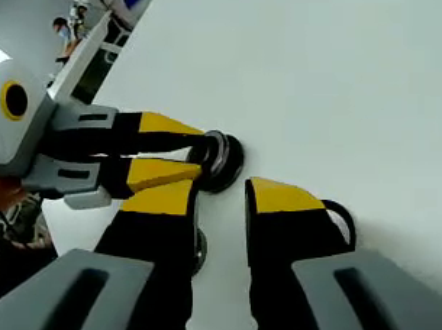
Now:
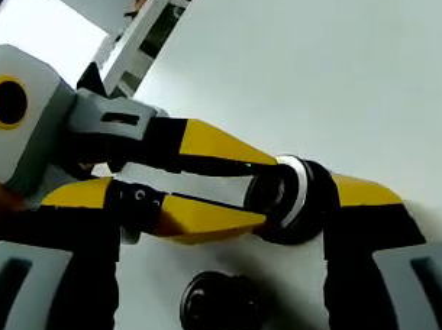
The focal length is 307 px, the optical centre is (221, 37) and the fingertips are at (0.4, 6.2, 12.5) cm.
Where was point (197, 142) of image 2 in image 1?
[150, 124]
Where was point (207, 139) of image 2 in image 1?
[157, 122]
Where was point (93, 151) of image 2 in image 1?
[72, 142]
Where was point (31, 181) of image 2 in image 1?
[30, 168]
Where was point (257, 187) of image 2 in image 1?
[192, 152]
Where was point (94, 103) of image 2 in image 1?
[72, 108]
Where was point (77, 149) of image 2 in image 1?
[58, 142]
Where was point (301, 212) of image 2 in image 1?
[224, 166]
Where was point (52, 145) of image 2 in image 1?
[41, 138]
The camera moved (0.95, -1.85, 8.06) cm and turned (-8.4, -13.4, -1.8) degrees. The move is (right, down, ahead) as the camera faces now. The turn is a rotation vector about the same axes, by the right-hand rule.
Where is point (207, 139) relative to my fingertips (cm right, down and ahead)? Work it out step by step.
Match in image 1: (157, 122)
Lens distortion: small
With the camera's turn undone = (157, 122) rotated by (8.4, 13.4, 1.8) degrees = (229, 73)
Shift in y = 73 - 139 = -66 px
Pixels from centre = 73 - 37 = 36 px
Depth = (focal length * move down - pixels from centre * move ahead) / shift = (307 * (-1.85) - 36 * 8.06) / (-66) = (-567.95 - 290.16) / (-66) = -858.11 / (-66) = 13.0 cm
Right of the camera: about -0.6 cm
Down from the camera: about 4.5 cm
From the fingertips = (right, down, depth) - fingertips = (-0.6, 4.5, 13.0) - (0.4, 6.2, 12.5) = (-1.0, -1.7, 0.5) cm
Between the fingers? maybe
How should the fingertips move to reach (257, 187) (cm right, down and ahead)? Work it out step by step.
Match in image 1: (192, 152)
Lens distortion: noticeable, but triangulation still works here
With the camera's turn undone = (192, 152) rotated by (8.4, 13.4, 1.8) degrees = (261, 103)
Shift in y = 103 - 187 = -84 px
Pixels from centre = 103 - 37 = 66 px
Depth = (focal length * move down - pixels from centre * move ahead) / shift = (307 * (-1.85) - 66 * 8.06) / (-84) = (-567.95 - 531.96) / (-84) = -1099.91 / (-84) = 13.1 cm
Right of the camera: about 1.6 cm
Down from the camera: about 7.0 cm
From the fingertips = (right, down, depth) - fingertips = (1.6, 7.0, 13.1) - (0.4, 6.2, 12.5) = (1.2, 0.8, 0.6) cm
Between the fingers? maybe
